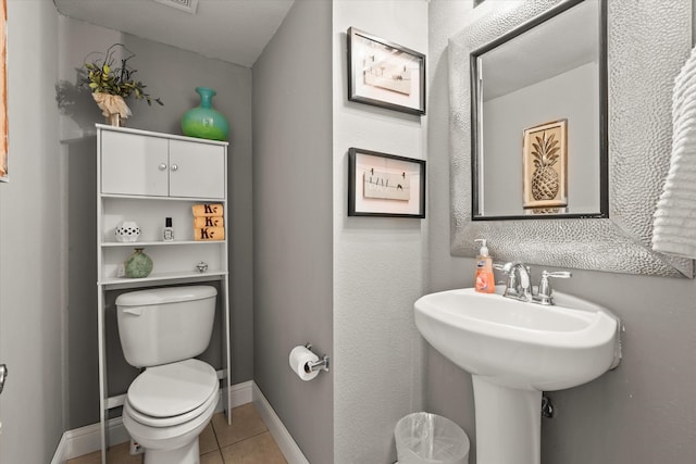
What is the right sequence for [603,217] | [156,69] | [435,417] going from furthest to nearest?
[156,69]
[435,417]
[603,217]

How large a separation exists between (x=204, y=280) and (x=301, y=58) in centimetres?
140

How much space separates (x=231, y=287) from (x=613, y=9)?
2150mm

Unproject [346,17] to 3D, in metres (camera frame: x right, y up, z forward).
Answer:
(-0.01, 0.83, 1.16)

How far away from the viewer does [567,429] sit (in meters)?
0.94

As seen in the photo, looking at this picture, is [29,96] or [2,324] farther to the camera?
[29,96]

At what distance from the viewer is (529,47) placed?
3.39ft

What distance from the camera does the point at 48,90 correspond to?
135cm

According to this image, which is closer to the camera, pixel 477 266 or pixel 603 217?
pixel 603 217

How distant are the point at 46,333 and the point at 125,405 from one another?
46 cm

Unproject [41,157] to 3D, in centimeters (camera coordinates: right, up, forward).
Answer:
(-128, 31, 125)

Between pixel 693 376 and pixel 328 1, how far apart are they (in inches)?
62.7

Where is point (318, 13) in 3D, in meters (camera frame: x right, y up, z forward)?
(-0.12, 0.91, 1.25)

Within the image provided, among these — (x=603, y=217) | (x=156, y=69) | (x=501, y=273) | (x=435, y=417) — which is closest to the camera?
(x=603, y=217)

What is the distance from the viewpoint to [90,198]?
1.59 metres

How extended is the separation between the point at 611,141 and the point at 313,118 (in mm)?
1011

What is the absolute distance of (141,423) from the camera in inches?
48.0

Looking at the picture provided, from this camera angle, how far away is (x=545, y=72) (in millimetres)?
1007

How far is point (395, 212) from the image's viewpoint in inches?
49.6

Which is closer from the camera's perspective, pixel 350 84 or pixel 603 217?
pixel 603 217

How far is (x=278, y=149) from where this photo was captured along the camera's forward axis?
5.36 ft

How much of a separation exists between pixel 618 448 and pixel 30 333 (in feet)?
6.47

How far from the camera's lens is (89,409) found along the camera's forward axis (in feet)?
5.24
